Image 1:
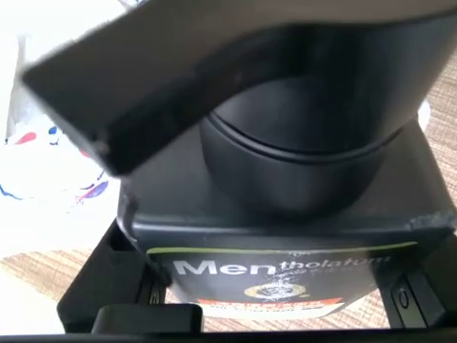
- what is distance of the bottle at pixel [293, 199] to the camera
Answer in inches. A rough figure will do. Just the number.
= 2
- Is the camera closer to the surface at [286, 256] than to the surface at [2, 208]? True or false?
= True.
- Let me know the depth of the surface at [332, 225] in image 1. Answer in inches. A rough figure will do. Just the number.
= 2
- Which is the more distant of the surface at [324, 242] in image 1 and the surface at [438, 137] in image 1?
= surface at [438, 137] in image 1
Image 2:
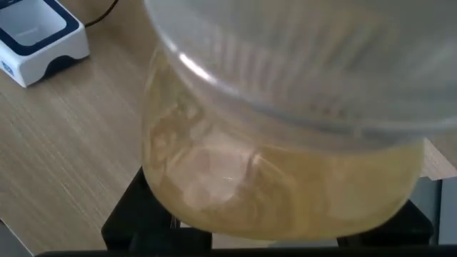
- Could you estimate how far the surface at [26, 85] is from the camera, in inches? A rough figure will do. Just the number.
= 13
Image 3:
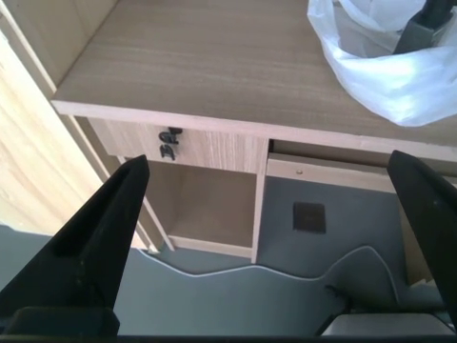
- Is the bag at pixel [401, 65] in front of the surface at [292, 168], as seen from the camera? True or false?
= True.
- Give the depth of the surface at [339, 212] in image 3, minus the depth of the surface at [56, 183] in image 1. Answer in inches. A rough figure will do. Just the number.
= 37
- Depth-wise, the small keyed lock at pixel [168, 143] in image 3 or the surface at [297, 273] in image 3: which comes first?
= small keyed lock at pixel [168, 143] in image 3
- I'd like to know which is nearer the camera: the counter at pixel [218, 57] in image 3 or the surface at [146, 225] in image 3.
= counter at pixel [218, 57] in image 3
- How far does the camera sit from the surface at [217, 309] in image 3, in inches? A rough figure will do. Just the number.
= 37
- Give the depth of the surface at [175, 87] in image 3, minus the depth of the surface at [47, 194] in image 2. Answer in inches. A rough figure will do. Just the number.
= 6
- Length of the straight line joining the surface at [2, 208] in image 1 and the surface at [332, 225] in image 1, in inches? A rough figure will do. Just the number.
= 7
